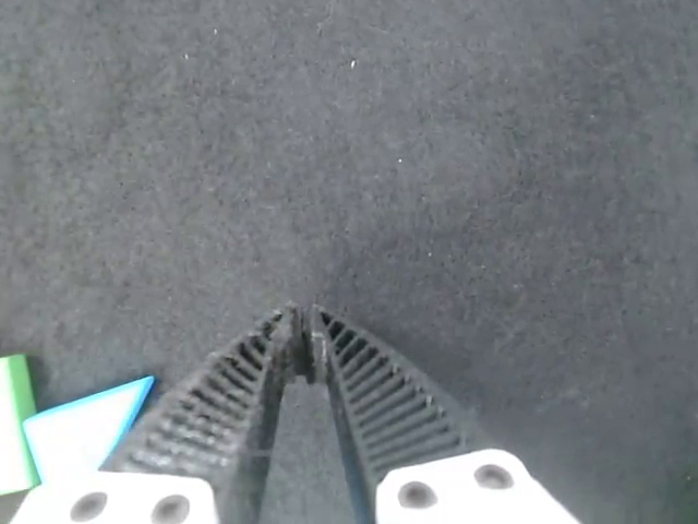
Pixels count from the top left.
please estimate depth for the spot at pixel 555,241
Answer in centimetres. -> 14.2 centimetres from the camera.
How much distance separates the camera from the spot at pixel 660,67, in centimetres? -> The spot at pixel 660,67 sits about 14.3 centimetres away.
depth of the spot at pixel 599,177
Answer in centimetres. -> Its depth is about 14.2 centimetres.
What's the depth to the spot at pixel 79,311, in centimetres? -> That's 14.3 centimetres.
